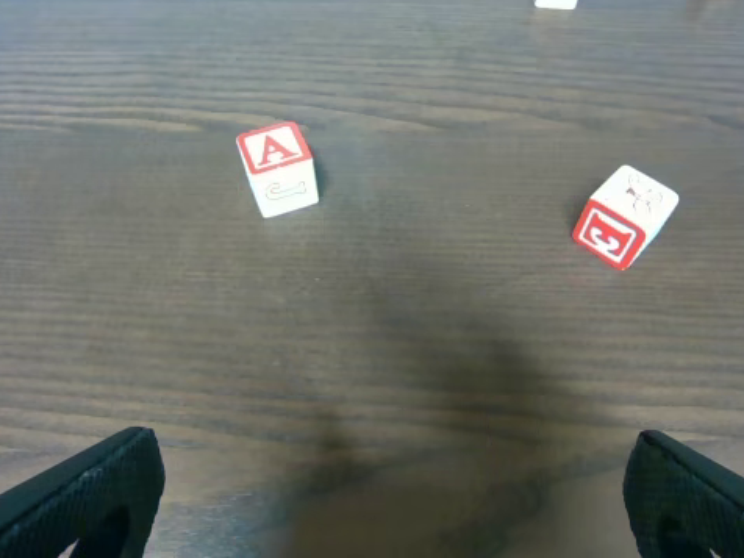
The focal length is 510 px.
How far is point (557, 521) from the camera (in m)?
0.18
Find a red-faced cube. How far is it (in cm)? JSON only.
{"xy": [277, 157], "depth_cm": 23.6}
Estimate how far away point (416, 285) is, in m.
0.23
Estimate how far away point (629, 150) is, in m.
0.28
